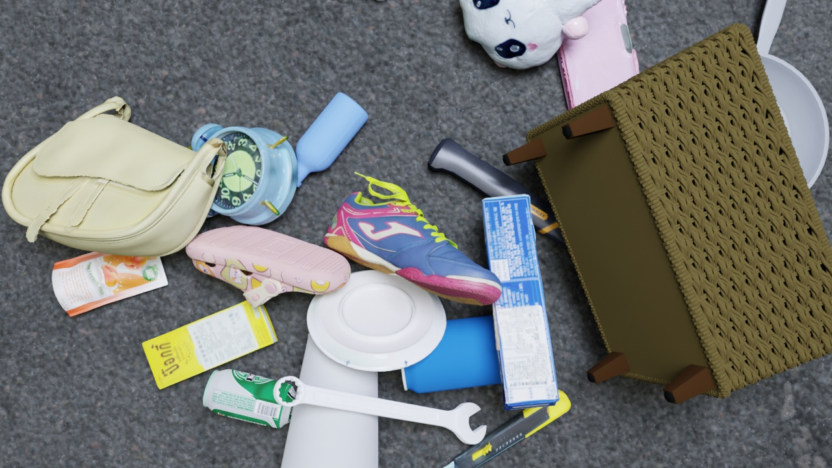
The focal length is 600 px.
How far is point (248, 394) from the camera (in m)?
0.678
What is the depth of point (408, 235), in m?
0.605
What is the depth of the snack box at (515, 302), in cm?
64.2
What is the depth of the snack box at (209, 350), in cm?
72.3
